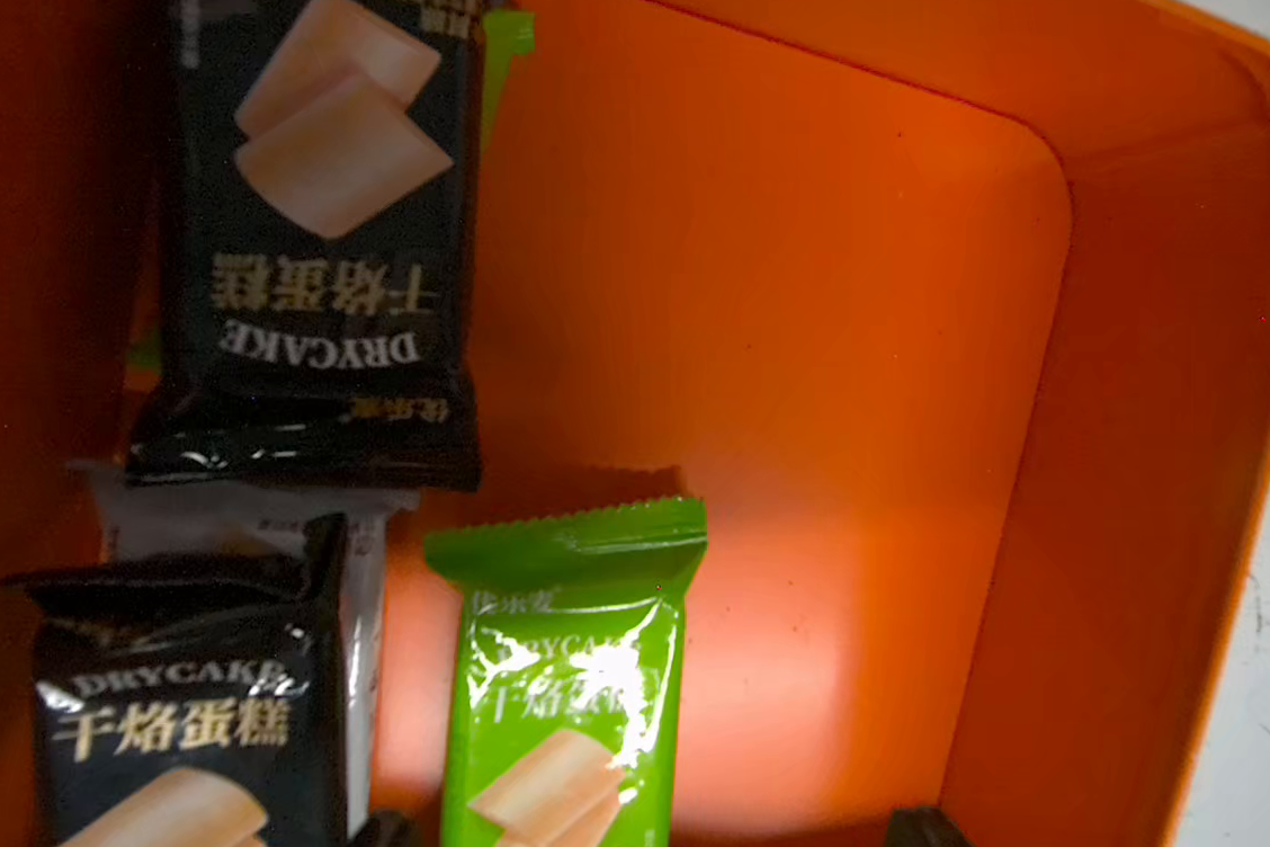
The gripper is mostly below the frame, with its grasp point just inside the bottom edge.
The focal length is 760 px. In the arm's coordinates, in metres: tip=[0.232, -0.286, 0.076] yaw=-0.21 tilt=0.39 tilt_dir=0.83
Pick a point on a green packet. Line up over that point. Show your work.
Green packet: at (562, 746)
Where the gripper would land: (607, 659)
Error right in the picture ≈ -0.009 m
Error up in the picture ≈ -0.016 m
Picture right, in the arm's axes = (cos(yaw), sin(yaw)) = (cos(-0.21), sin(-0.21)) = (0.978, -0.208)
Picture up, in the arm's axes = (-sin(yaw), cos(yaw)) = (0.208, 0.978)
Move = error right * picture right + error up * picture up = -0.009 * (0.978, -0.208) + (-0.016) * (0.208, 0.978) = (-0.012, -0.014) m
Goal = tip + move = (0.232, -0.286) + (-0.012, -0.014) = (0.220, -0.300) m
Length of the move = sqrt((-0.012)^2 + (-0.014)^2) = 0.018 m
Lined up already (within 0.02 m)? 0.018 < 0.02, so yes
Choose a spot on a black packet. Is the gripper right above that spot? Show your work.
Black packet: at (314, 262)
Where the gripper would land: (607, 659)
Error right in the picture ≈ -0.044 m
Error up in the picture ≈ 0.068 m
Picture right, in the arm's axes = (cos(yaw), sin(yaw)) = (cos(-0.21), sin(-0.21)) = (0.978, -0.208)
Picture up, in the arm's axes = (-sin(yaw), cos(yaw)) = (0.208, 0.978)
Move = error right * picture right + error up * picture up = -0.044 * (0.978, -0.208) + 0.068 * (0.208, 0.978) = (-0.029, 0.076) m
Goal = tip + move = (0.232, -0.286) + (-0.029, 0.076) = (0.203, -0.210) m
Length of the move = sqrt((-0.029)^2 + 0.076^2) = 0.081 m
Lined up (within 0.02 m)? 0.081 >= 0.02, so no
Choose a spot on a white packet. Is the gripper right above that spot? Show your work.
White packet: at (216, 516)
Where the gripper would land: (607, 659)
Error right in the picture ≈ -0.065 m
Error up in the picture ≈ 0.029 m
Picture right, in the arm's axes = (cos(yaw), sin(yaw)) = (cos(-0.21), sin(-0.21)) = (0.978, -0.208)
Picture up, in the arm's axes = (-sin(yaw), cos(yaw)) = (0.208, 0.978)
Move = error right * picture right + error up * picture up = -0.065 * (0.978, -0.208) + 0.029 * (0.208, 0.978) = (-0.058, 0.042) m
Goal = tip + move = (0.232, -0.286) + (-0.058, 0.042) = (0.174, -0.244) m
Length of the move = sqrt((-0.058)^2 + 0.042^2) = 0.072 m
Lined up (within 0.02 m)? 0.072 >= 0.02, so no
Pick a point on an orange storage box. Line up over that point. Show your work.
Orange storage box: at (900, 224)
Where the gripper would land: (607, 659)
Error right in the picture ≈ 0.067 m
Error up in the picture ≈ 0.078 m
Picture right, in the arm's axes = (cos(yaw), sin(yaw)) = (cos(-0.21), sin(-0.21)) = (0.978, -0.208)
Picture up, in the arm's axes = (-sin(yaw), cos(yaw)) = (0.208, 0.978)
Move = error right * picture right + error up * picture up = 0.067 * (0.978, -0.208) + 0.078 * (0.208, 0.978) = (0.082, 0.062) m
Goal = tip + move = (0.232, -0.286) + (0.082, 0.062) = (0.314, -0.224) m
Length of the move = sqrt(0.082^2 + 0.062^2) = 0.103 m
Lined up already (within 0.02 m)? 0.103 >= 0.02, so no
